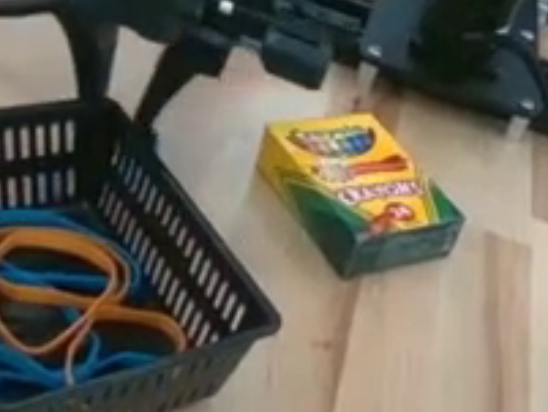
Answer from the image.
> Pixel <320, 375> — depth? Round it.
16 in
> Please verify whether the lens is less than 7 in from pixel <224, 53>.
no
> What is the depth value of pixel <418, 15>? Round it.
25 in
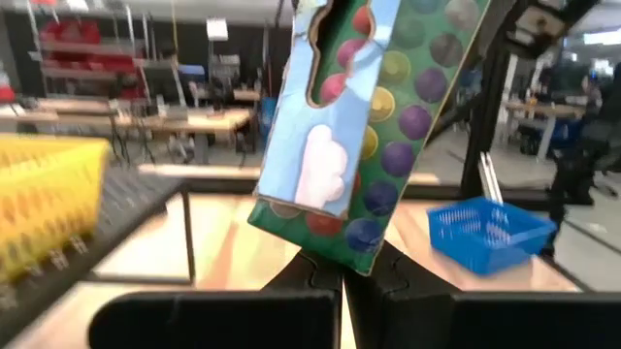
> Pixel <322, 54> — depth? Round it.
3 in
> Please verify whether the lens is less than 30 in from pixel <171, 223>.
yes
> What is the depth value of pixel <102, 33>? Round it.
149 in
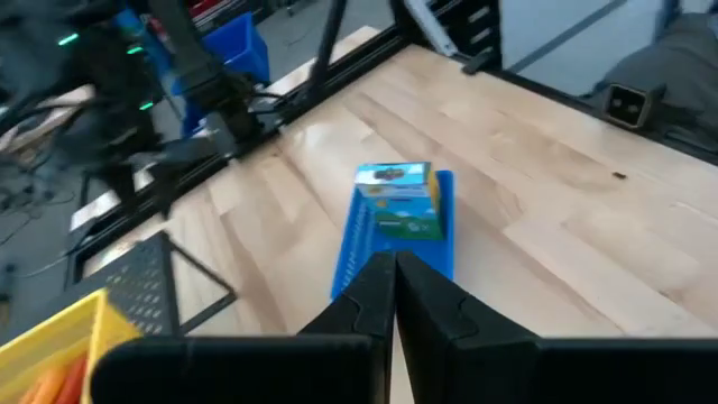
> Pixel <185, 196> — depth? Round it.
26 in
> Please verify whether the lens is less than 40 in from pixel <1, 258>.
no
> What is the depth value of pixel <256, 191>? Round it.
23 in
